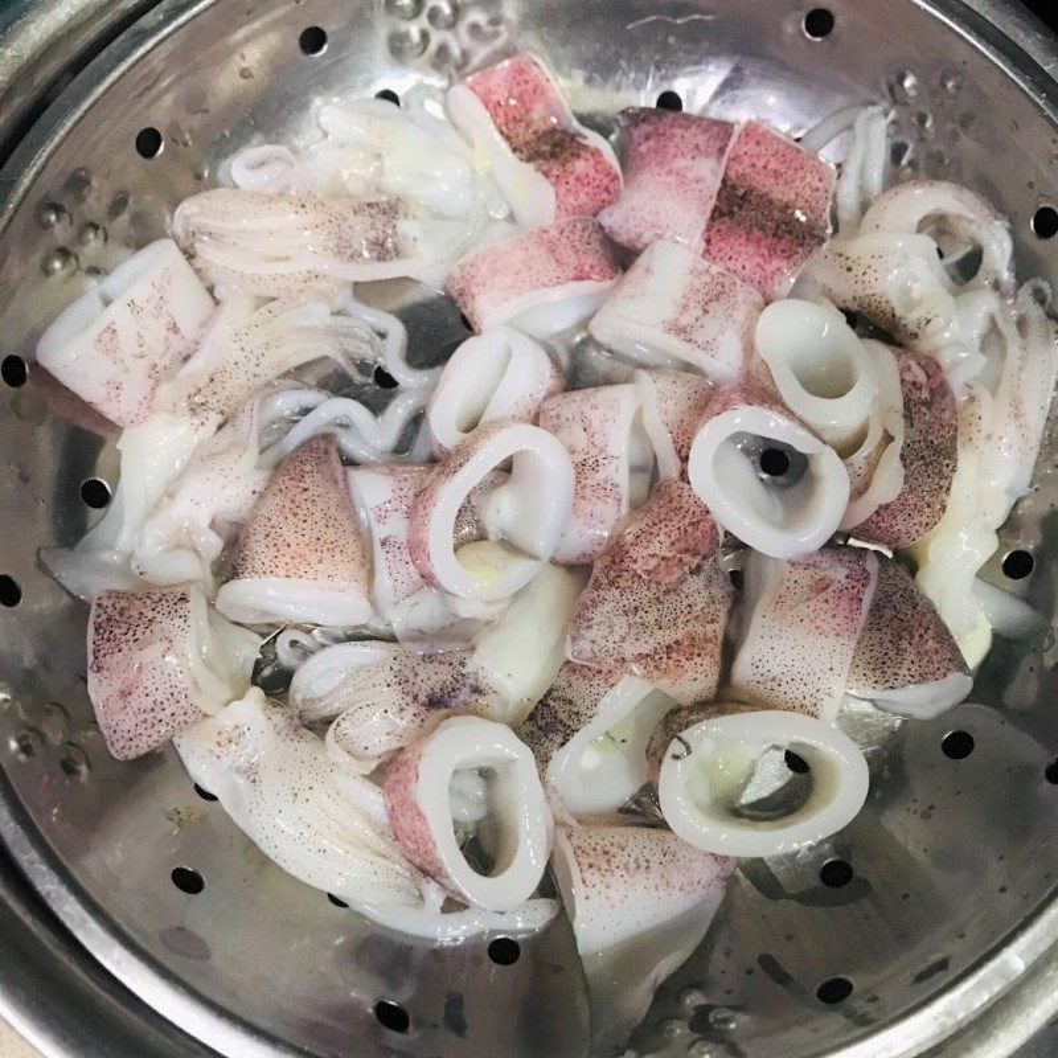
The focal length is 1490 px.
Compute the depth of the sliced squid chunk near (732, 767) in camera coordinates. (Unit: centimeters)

about 32.5 cm

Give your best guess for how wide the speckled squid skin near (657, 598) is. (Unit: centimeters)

about 4.3 cm

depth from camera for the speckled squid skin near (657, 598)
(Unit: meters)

about 0.315 m

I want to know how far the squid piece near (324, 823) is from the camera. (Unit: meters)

about 0.318 m

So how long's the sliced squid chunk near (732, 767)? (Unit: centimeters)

about 4.3 cm

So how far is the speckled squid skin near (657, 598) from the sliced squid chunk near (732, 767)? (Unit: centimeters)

about 4.2 cm

